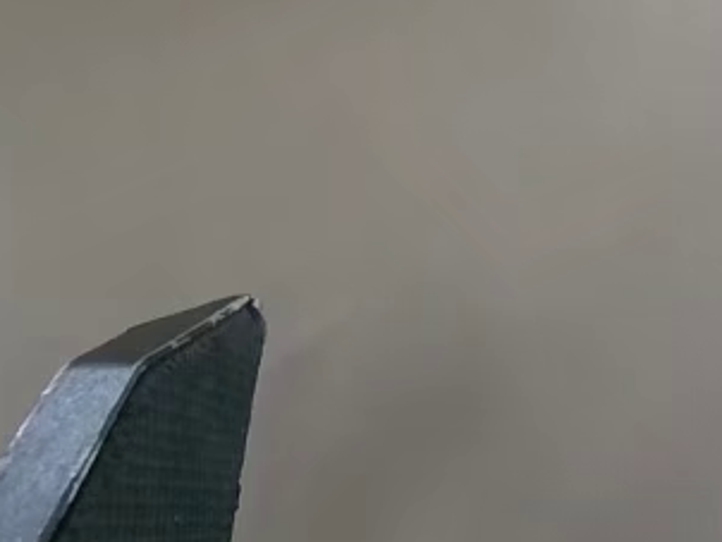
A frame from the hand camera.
The range from the camera to the spot at pixel x=56, y=402 is 7.3 cm.
The range from the camera to the spot at pixel x=395, y=502 is 10.6 cm.
The range from the camera to the spot at pixel x=469, y=254 is 13.4 cm.
The range from the camera to the spot at pixel x=637, y=356 is 11.9 cm.
The range from the camera to the spot at pixel x=139, y=440 is 7.4 cm.
The range from the camera to the spot at pixel x=505, y=280 is 13.0 cm.
